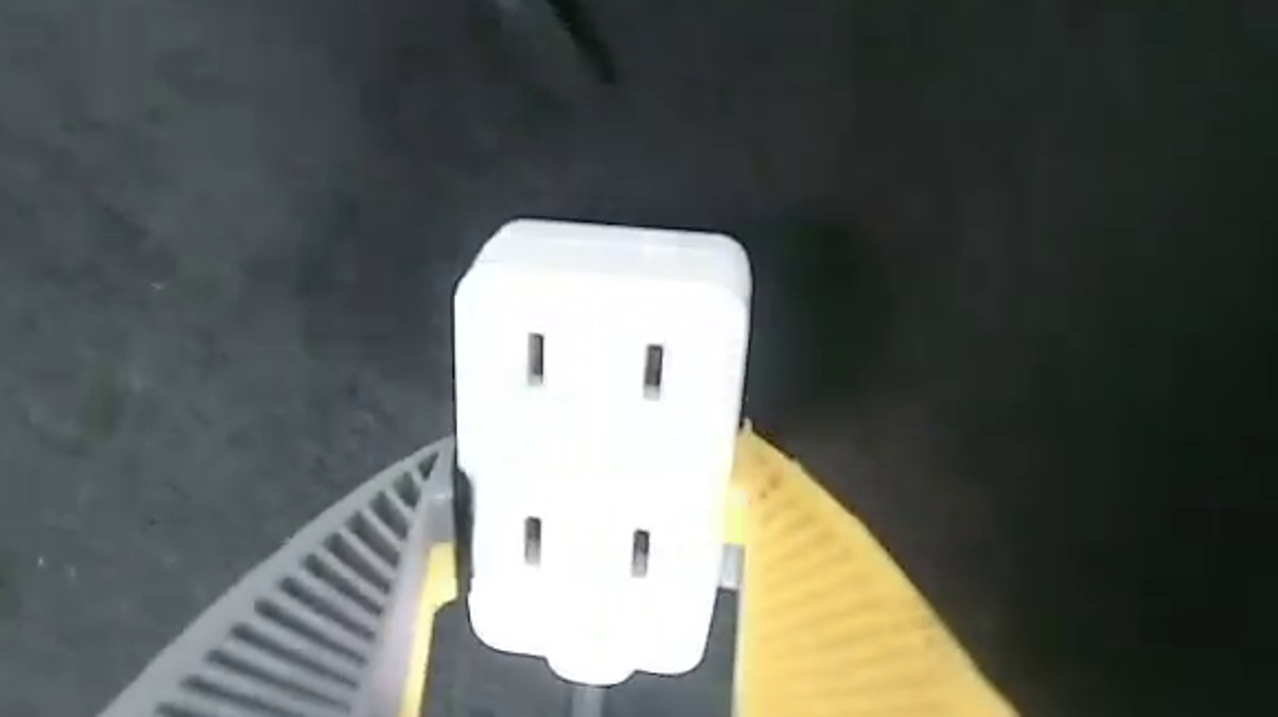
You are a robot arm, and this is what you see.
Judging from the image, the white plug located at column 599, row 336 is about 5.5 cm long.
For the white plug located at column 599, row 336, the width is 3.1 cm.
